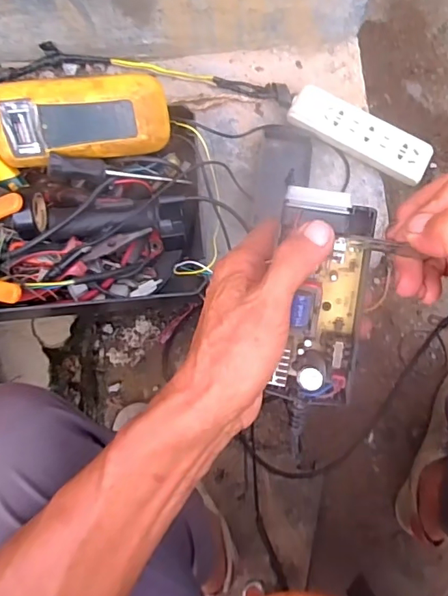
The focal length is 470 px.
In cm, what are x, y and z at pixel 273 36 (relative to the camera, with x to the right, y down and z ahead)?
(6.4, -34.3, 56.3)

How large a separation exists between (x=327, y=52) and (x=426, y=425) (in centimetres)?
58.6

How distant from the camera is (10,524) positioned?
0.34m

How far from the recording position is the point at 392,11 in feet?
2.75

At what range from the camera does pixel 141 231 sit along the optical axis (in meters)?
0.51

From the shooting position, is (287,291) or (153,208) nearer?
(287,291)

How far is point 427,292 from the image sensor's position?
10.58 inches

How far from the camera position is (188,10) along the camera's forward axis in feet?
1.66

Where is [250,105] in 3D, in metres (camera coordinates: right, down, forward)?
(0.034, -0.252, 0.578)

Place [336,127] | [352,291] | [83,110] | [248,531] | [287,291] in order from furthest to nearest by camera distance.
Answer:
[248,531] → [336,127] → [83,110] → [352,291] → [287,291]

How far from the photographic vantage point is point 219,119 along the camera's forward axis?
57.7cm

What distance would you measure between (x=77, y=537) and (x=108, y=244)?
27.9cm

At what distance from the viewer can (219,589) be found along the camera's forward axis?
0.69 metres

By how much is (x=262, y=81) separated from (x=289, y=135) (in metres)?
0.09

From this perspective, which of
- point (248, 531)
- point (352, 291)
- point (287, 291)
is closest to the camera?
point (287, 291)

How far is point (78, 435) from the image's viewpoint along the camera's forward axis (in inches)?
15.20

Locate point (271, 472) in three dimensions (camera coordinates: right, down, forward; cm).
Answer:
(7.6, 25.1, 77.3)

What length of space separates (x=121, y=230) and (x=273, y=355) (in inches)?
10.65

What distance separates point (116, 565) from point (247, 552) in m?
0.52

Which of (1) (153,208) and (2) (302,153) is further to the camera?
(2) (302,153)

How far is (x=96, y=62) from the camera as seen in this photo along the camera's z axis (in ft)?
1.91

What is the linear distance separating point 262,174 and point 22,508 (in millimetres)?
398

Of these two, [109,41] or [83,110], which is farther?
[109,41]
